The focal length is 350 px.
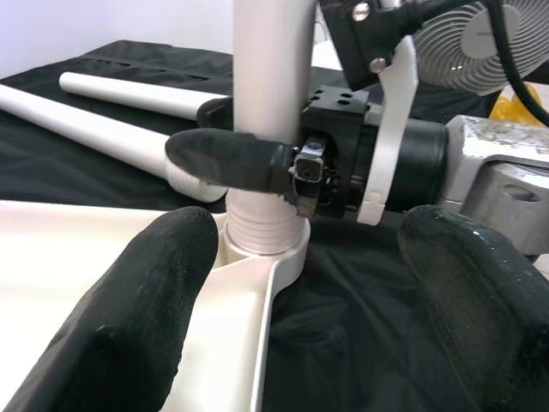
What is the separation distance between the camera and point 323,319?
201 millimetres

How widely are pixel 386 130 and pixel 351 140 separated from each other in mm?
14

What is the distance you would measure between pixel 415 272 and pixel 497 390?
0.112 ft

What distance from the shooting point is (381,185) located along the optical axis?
13.9 centimetres

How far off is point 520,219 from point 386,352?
97mm

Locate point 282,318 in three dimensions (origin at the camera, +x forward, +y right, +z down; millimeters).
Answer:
(203, 3, 66)

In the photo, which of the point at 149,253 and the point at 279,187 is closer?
the point at 149,253

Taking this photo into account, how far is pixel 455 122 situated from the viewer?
0.484 ft

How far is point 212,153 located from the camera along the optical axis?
0.15m

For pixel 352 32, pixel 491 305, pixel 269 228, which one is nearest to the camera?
pixel 491 305

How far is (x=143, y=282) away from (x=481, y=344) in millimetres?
64

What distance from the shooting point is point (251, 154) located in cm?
14.9

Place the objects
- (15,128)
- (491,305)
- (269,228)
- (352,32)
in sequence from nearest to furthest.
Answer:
(491,305) < (352,32) < (269,228) < (15,128)

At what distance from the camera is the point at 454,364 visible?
74 mm

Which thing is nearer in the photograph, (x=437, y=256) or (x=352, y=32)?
(x=437, y=256)

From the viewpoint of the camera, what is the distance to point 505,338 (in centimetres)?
6.1

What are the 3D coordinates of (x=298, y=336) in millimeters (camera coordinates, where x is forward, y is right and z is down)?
(193, 11, 73)

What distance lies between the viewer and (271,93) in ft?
0.47

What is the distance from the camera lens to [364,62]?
11.8cm

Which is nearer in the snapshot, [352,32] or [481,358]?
[481,358]

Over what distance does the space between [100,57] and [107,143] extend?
0.42 m

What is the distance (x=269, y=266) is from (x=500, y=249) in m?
0.13

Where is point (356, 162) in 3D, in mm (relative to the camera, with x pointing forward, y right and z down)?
(142, 32, -17)
